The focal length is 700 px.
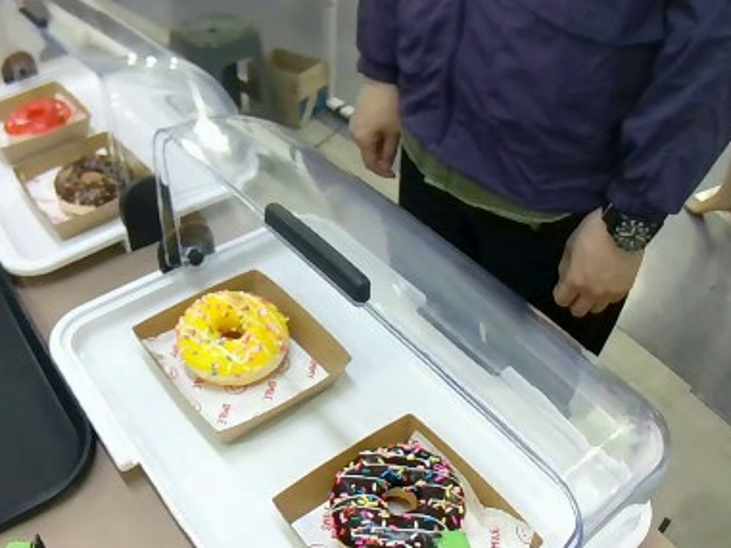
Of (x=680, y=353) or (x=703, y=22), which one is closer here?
(x=703, y=22)

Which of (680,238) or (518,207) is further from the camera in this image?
(680,238)

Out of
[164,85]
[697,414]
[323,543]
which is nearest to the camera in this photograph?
[323,543]

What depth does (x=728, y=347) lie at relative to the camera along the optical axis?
1670mm

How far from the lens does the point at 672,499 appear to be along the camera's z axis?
1361mm

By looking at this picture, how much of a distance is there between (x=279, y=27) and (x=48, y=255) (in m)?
2.05

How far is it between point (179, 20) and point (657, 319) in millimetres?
1800

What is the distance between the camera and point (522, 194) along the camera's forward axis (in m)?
0.67

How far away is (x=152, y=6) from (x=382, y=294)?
2.05 metres

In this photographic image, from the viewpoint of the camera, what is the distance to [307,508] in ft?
1.57

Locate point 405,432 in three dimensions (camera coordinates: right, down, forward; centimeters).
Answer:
(3.2, 11.8, 51.5)

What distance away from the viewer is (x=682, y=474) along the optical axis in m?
1.40

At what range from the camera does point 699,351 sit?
167.1 centimetres

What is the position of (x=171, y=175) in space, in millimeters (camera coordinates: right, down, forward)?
(-171, -91, 607)

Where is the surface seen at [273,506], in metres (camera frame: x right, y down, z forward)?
(-0.064, 0.168, 0.482)

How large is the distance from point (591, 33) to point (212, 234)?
0.40m

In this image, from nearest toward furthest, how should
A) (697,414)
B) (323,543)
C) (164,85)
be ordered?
(323,543) < (164,85) < (697,414)

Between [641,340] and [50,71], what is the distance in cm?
148.4

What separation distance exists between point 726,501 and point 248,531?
1267 millimetres

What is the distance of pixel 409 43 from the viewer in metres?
0.67

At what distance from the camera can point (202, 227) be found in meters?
0.66

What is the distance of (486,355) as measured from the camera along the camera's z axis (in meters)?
0.45

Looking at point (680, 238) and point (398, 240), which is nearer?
point (398, 240)
